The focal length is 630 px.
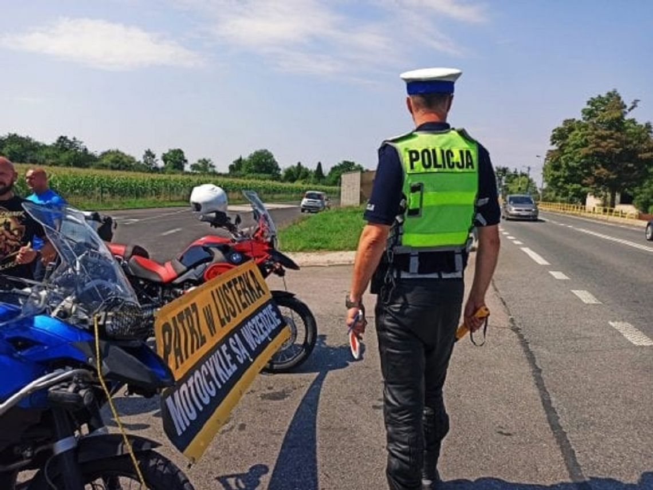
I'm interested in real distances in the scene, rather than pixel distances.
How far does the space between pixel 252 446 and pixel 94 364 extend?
6.30ft

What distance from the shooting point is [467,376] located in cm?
541

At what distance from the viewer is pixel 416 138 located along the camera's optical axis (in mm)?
2857

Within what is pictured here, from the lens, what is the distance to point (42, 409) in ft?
7.54

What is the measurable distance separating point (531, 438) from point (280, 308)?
2458 millimetres

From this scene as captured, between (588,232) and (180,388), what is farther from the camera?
(588,232)

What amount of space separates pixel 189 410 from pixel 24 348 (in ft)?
2.44

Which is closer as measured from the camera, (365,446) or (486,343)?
(365,446)

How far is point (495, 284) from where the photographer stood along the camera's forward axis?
35.3ft

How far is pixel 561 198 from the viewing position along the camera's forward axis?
3024 inches

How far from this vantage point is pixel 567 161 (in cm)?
6962

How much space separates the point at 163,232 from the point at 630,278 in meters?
14.7

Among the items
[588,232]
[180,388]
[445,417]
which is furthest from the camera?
[588,232]

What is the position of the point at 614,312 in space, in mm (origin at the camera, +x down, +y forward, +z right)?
(891, 8297, 3819)

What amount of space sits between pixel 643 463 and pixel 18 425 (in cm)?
342

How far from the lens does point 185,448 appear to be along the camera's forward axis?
101 inches

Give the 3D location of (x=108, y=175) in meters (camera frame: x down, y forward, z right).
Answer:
(-5.61, 50.47, -17.56)

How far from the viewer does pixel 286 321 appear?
5.23m

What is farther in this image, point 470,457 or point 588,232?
point 588,232

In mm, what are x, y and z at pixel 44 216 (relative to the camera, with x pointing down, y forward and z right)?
(-117, 2541, -1144)

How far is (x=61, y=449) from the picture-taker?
2285 mm

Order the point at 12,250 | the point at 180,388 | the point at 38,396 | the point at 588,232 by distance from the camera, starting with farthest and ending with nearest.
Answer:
the point at 588,232, the point at 12,250, the point at 180,388, the point at 38,396

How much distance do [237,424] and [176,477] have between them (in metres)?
2.04
